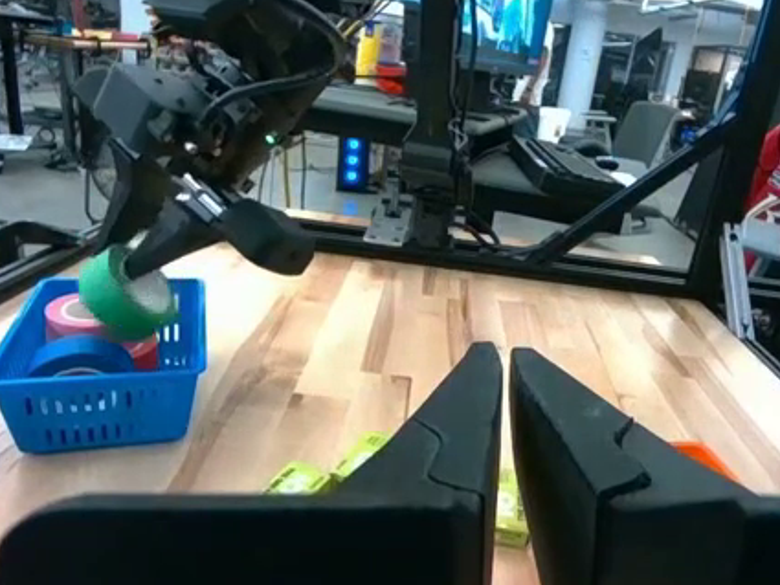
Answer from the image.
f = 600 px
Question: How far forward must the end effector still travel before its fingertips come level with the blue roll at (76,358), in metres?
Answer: roughly 0.23 m

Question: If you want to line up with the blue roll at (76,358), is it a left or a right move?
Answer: left

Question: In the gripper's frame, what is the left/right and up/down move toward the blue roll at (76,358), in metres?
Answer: 0.25 m to the left / 0.12 m down

